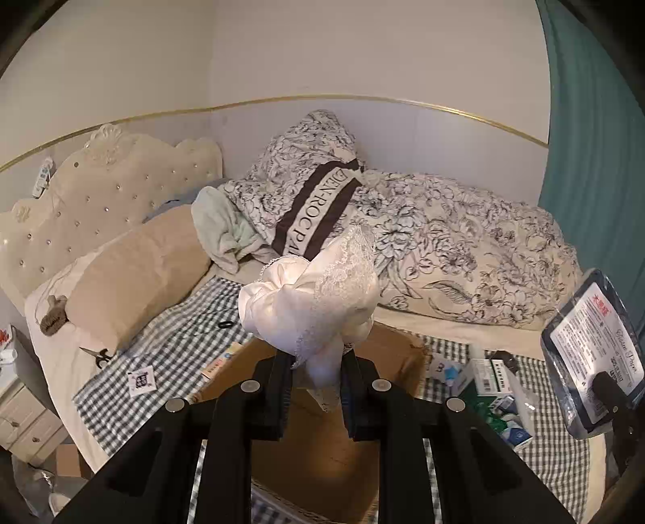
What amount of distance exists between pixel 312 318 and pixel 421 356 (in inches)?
11.98

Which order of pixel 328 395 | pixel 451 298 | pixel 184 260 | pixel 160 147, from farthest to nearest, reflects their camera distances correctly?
pixel 160 147 > pixel 184 260 > pixel 451 298 > pixel 328 395

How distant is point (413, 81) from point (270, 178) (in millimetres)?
872

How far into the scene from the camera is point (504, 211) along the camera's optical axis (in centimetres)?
64.2

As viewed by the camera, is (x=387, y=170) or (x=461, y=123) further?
(x=387, y=170)

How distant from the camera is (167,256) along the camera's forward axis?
612mm

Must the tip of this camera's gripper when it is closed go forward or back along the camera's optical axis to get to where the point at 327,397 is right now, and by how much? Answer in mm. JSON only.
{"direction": "back", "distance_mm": 29}

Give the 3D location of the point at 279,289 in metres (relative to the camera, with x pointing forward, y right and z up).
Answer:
(0.084, -0.011, -0.004)

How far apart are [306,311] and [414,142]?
125.8 centimetres

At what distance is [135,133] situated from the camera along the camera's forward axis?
3.037 feet

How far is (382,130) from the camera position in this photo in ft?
3.465

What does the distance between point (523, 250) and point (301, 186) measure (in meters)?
0.693

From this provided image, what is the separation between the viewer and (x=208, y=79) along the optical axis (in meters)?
1.225

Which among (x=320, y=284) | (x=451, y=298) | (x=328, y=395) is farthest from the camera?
(x=451, y=298)

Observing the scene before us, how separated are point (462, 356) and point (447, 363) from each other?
98 millimetres

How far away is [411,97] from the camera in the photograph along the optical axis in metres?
0.902

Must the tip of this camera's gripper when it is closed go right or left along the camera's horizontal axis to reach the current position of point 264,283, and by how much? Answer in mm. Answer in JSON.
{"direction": "left", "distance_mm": 18}

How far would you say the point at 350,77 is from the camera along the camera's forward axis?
0.966 meters

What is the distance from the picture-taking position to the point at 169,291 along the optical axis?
21.74 inches

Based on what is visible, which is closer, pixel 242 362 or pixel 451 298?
pixel 242 362

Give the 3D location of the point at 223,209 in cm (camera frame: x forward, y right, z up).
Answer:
(73.4, -28.1, 21.3)

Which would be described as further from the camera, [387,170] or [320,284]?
[387,170]

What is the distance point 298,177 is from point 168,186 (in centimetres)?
97.6

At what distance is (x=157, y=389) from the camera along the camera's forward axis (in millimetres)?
375

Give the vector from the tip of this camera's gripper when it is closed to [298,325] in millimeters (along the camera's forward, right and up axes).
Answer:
(-49, -5, 19)

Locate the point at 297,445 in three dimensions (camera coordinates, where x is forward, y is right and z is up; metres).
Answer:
(0.324, -0.024, -0.264)

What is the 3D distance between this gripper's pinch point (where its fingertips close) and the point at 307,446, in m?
0.300
